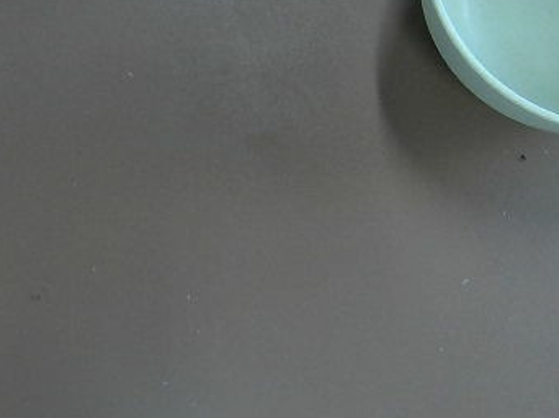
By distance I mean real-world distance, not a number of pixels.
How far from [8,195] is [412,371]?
183 millimetres

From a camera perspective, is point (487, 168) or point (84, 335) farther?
point (487, 168)

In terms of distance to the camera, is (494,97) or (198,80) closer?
(494,97)

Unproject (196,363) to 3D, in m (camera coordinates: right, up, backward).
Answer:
(-0.034, -0.063, -0.307)

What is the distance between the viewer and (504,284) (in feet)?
1.06

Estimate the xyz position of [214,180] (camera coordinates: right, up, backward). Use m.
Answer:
(-0.027, 0.012, -0.318)

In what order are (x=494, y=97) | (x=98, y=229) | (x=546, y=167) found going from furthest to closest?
1. (x=546, y=167)
2. (x=98, y=229)
3. (x=494, y=97)

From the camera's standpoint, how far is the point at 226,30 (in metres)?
0.33

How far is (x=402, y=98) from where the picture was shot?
0.33 meters

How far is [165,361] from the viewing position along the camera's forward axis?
306 mm

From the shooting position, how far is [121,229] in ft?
1.02

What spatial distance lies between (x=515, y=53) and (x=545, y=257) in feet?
0.28

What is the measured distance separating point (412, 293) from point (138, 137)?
0.433 feet

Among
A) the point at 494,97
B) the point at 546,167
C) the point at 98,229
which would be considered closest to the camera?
the point at 494,97

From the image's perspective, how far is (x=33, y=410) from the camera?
0.30m

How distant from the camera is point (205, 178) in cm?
31.8

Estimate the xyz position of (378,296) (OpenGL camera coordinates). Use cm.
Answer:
(4.0, -3.6, -31.8)

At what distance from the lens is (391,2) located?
336 mm

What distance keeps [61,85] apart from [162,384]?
133 millimetres

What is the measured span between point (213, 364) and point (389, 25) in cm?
16.4

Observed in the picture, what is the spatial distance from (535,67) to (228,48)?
12.9 cm

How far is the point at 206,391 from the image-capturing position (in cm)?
30.6

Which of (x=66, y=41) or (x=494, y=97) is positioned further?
(x=66, y=41)
